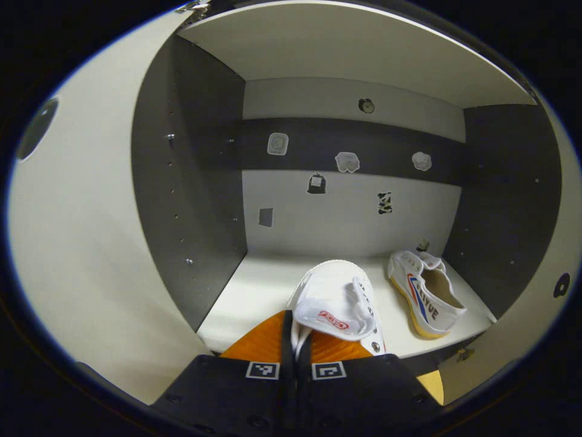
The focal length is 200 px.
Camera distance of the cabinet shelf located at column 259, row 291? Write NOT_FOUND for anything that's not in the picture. 12.5 inches
